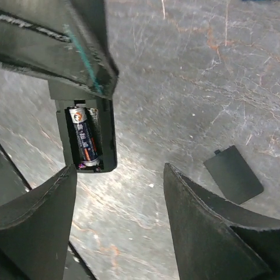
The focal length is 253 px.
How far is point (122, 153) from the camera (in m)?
0.315
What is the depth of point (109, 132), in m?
0.164
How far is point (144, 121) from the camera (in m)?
0.314
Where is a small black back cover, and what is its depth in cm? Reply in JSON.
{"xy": [233, 174], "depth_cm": 26.7}
